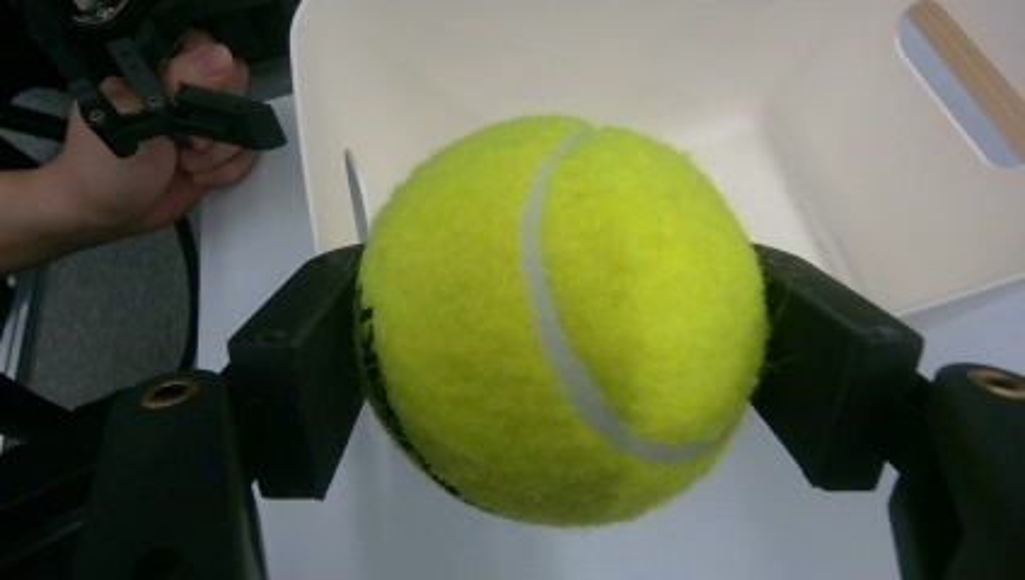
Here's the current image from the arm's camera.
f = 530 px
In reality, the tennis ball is 6.2 centimetres wide.
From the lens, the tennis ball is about 6.5 centimetres away.
